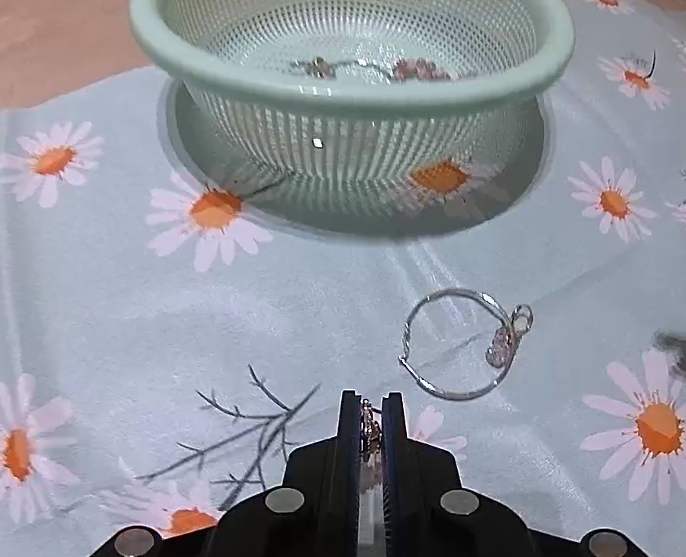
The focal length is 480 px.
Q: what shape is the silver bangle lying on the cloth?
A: Round, an open ring
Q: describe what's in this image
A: A black gripper holds a small piece of jewelry over a light blue floral cloth, with a silver bangle lying nearby and a pale green plastic basket holding more jewelry behind it.
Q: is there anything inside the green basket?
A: Yes, there's some beaded jewelry in it.
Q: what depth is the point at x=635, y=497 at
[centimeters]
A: 14.1 cm
